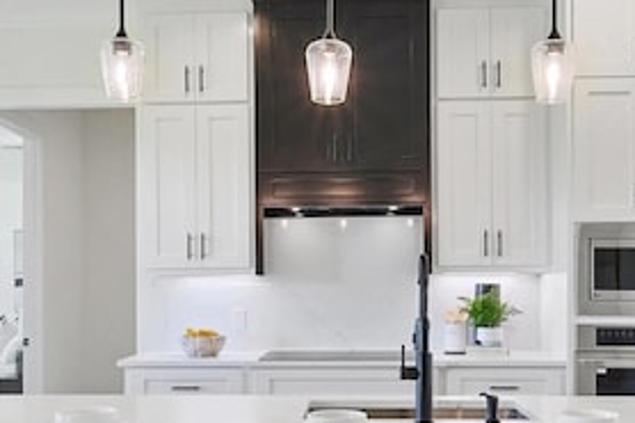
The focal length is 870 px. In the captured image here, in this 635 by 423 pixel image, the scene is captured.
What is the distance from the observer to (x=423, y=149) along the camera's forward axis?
456 cm

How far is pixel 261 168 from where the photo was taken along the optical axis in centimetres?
462

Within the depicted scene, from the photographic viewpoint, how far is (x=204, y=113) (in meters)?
4.72

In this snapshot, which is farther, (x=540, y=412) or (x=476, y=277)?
(x=476, y=277)

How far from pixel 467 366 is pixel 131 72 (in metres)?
2.41

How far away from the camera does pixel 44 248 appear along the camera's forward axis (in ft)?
19.3

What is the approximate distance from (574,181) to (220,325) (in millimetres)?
2093

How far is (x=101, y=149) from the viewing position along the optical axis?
6669mm

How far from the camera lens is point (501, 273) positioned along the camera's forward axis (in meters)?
4.67

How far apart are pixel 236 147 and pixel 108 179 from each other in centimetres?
226

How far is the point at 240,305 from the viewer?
4.98m

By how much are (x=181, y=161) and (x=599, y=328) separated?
2.32 m

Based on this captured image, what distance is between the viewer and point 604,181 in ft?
14.0

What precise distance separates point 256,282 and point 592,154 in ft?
6.42

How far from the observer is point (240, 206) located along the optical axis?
15.4 feet

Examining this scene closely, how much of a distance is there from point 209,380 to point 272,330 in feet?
2.22

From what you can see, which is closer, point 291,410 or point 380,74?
point 291,410

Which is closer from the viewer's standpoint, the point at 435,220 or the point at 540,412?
the point at 540,412

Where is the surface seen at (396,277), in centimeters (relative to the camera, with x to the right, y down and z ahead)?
(45, 38, 495)

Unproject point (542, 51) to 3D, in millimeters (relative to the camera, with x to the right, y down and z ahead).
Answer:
(630, -443, 2485)

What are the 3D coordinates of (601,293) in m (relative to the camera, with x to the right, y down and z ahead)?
(1.41, 0.41, 4.29)
